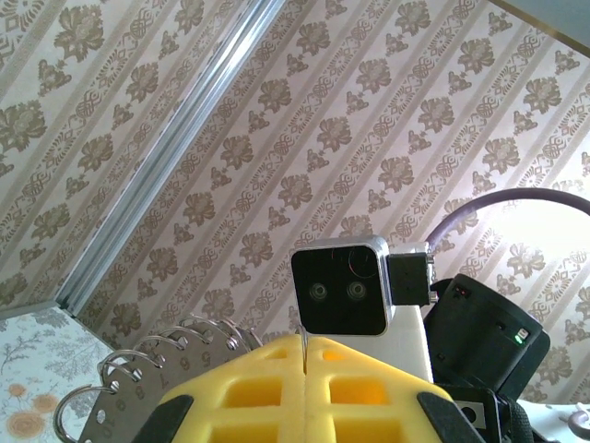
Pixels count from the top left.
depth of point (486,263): 657 mm
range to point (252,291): 700 mm
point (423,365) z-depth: 162 mm
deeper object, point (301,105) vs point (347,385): Point (301,105)
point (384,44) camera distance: 691 mm
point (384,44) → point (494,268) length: 470 mm
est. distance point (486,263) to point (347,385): 676 mm
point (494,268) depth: 655 mm
